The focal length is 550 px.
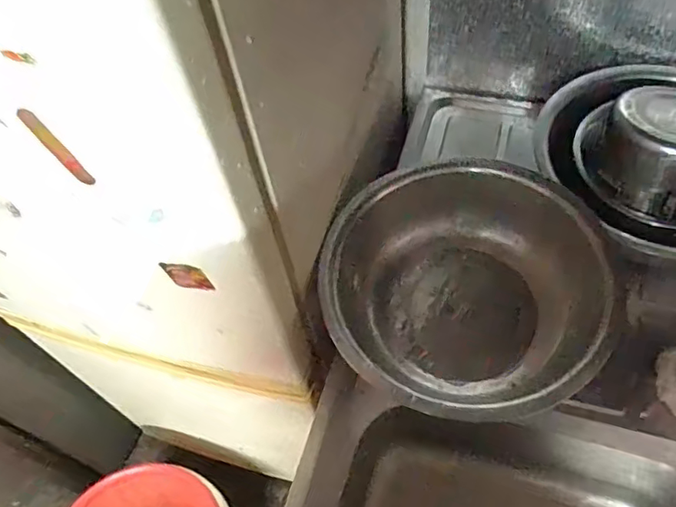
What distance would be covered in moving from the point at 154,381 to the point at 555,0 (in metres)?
0.990

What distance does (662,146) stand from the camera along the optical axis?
26.10 inches

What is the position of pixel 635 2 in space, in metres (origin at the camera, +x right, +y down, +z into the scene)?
(0.417, -0.351, 0.750)

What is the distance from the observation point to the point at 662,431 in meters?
0.618

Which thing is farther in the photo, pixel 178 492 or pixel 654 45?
pixel 178 492

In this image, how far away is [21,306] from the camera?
2.789 feet

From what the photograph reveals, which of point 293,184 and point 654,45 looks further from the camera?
point 654,45

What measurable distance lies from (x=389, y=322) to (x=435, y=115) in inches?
15.83

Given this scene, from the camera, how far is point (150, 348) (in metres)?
0.959

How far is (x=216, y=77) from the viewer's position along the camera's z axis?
372 millimetres

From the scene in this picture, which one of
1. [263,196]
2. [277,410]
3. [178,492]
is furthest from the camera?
[277,410]

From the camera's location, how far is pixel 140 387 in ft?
3.705

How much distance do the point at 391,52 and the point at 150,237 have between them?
466mm

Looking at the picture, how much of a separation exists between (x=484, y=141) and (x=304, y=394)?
48.9 cm

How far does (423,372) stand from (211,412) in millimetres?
688

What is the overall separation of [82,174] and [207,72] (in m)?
0.161

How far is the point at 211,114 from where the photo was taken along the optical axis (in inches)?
14.69

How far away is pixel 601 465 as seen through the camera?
69.4 cm

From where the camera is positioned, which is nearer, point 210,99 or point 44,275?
point 210,99

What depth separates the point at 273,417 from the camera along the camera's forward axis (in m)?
1.260

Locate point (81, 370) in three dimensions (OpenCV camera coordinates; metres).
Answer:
(-0.466, 0.214, 1.043)

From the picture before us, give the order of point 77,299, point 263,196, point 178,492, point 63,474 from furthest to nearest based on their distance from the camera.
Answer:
1. point 63,474
2. point 178,492
3. point 77,299
4. point 263,196

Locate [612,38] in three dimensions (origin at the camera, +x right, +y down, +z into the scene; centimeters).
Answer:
(40.9, -32.1, 79.9)
